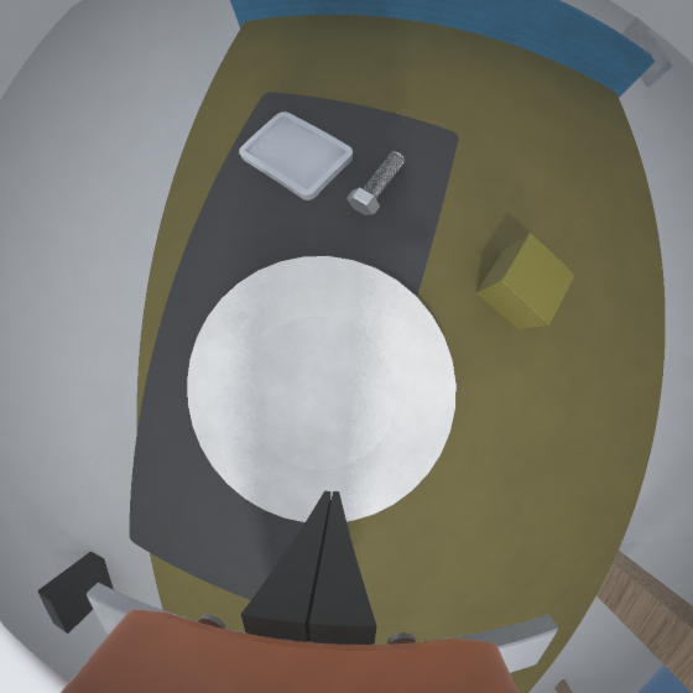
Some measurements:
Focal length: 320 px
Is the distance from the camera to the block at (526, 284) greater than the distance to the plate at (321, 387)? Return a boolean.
false
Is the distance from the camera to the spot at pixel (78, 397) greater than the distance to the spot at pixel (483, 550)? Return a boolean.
true
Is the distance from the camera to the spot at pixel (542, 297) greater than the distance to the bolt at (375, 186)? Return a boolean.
false
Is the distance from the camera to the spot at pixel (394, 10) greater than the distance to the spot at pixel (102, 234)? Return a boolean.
false
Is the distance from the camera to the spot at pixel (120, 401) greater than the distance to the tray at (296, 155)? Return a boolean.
true
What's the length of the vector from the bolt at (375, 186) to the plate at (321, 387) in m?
My estimate is 0.180 m.
